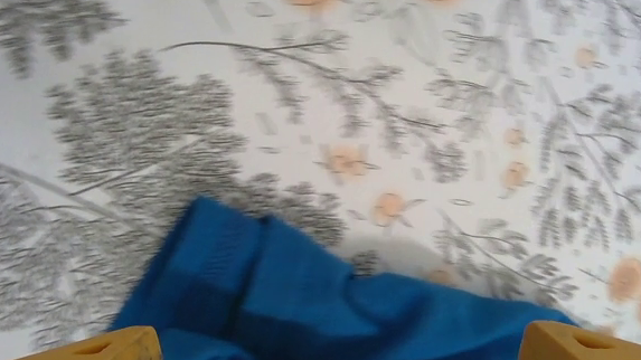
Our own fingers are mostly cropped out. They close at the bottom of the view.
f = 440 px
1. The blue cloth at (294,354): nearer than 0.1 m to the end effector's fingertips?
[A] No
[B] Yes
B
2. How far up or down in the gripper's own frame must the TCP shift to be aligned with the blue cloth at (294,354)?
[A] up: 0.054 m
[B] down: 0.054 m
B
